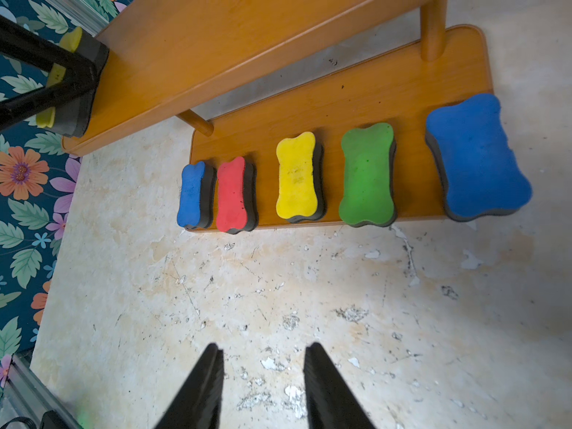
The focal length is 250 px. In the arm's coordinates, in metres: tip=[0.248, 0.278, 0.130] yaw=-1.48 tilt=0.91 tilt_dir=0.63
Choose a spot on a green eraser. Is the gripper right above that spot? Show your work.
Green eraser: at (368, 174)
Where the gripper would land: (343, 324)
Offset right in the picture ≈ 0.034 m
Offset up in the picture ≈ 0.099 m
Picture right, in the arm's axes = (cos(yaw), sin(yaw)) = (cos(-1.48), sin(-1.48)) = (0.091, -0.996)
Picture up, in the arm's axes = (-sin(yaw), cos(yaw)) = (0.996, 0.091)
Move = offset right * picture right + offset up * picture up = 0.034 * (0.091, -0.996) + 0.099 * (0.996, 0.091) = (0.102, -0.025) m
New position = tip + move = (0.248, 0.278) + (0.102, -0.025) = (0.350, 0.253) m
Length of the move = sqrt(0.102^2 + (-0.025)^2) = 0.105 m
Lined up (within 0.02 m)? 0.105 >= 0.02, so no
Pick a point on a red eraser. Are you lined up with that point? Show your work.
Red eraser: at (231, 195)
Where the gripper would land: (343, 324)
Offset right in the picture ≈ -0.090 m
Offset up in the picture ≈ 0.108 m
Picture right, in the arm's axes = (cos(yaw), sin(yaw)) = (cos(-1.48), sin(-1.48)) = (0.091, -0.996)
Picture up, in the arm's axes = (-sin(yaw), cos(yaw)) = (0.996, 0.091)
Move = offset right * picture right + offset up * picture up = -0.090 * (0.091, -0.996) + 0.108 * (0.996, 0.091) = (0.099, 0.099) m
New position = tip + move = (0.248, 0.278) + (0.099, 0.099) = (0.347, 0.377) m
Length of the move = sqrt(0.099^2 + 0.099^2) = 0.140 m
Lined up (within 0.02 m)? 0.140 >= 0.02, so no
